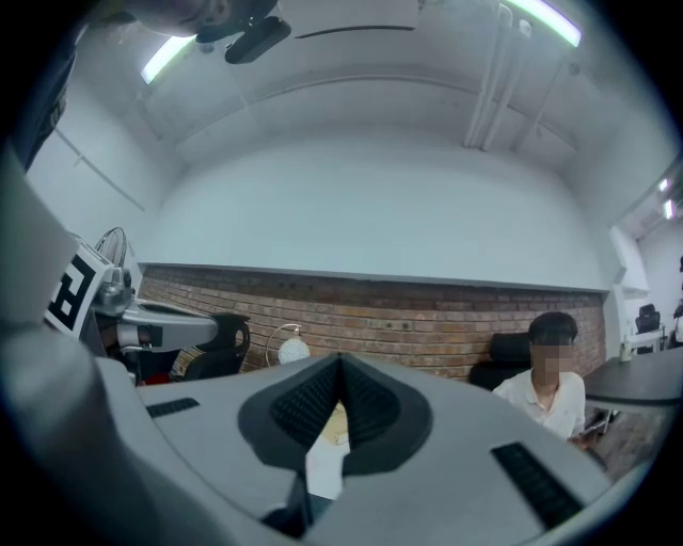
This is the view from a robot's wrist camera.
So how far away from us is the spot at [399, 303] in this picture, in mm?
832 mm
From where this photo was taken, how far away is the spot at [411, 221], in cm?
84.7 cm
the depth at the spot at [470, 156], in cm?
104.6 cm
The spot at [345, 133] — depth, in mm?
1277 mm
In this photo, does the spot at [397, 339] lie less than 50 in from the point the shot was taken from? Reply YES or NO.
YES
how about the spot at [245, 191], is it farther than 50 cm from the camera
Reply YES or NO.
YES
